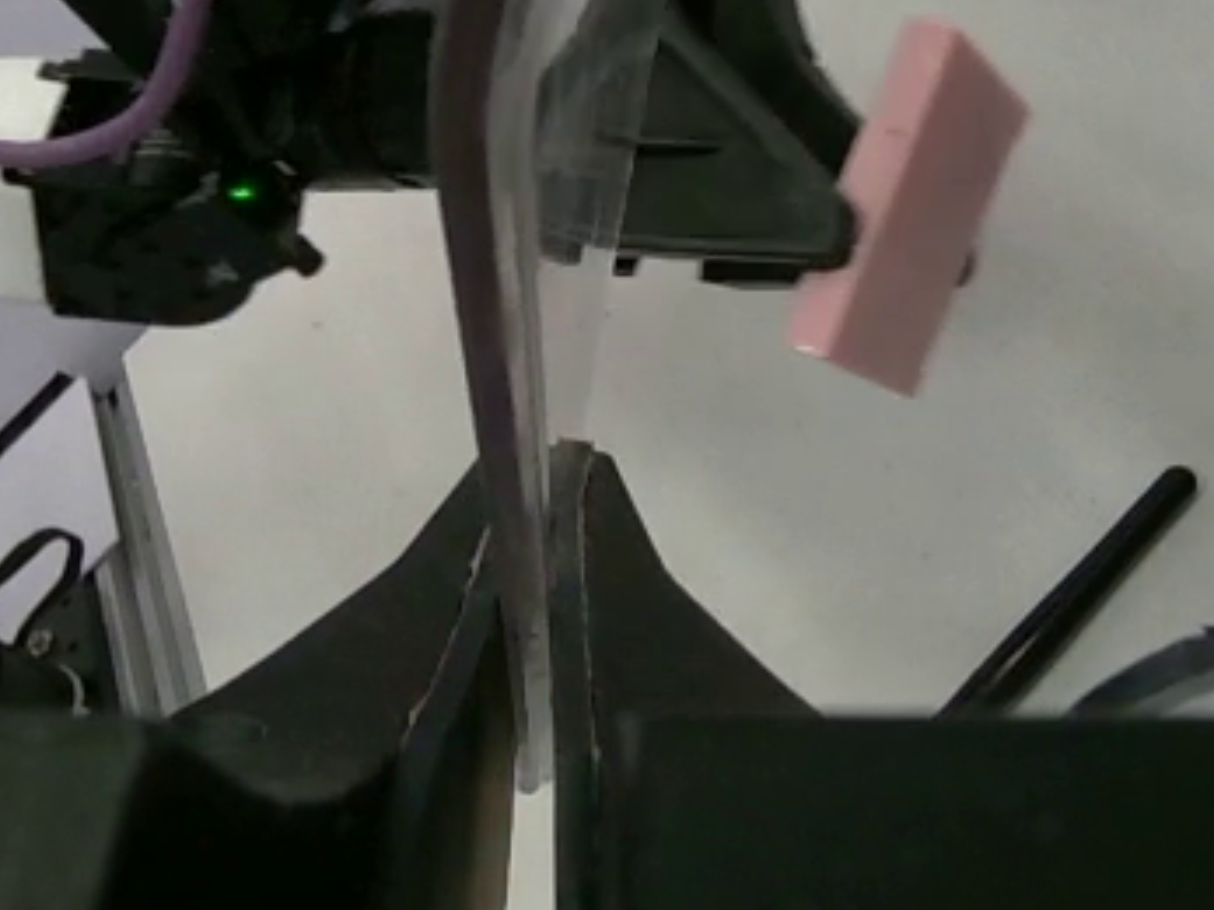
Prompt: How long is the pink case from one end to the other? (Unit: centimeters) Return JSON.
Response: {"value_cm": 7.6}

Prompt: From this vantage point, how far off is the pink case? (Unit: centimeters) Return JSON.
Response: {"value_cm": 30.0}

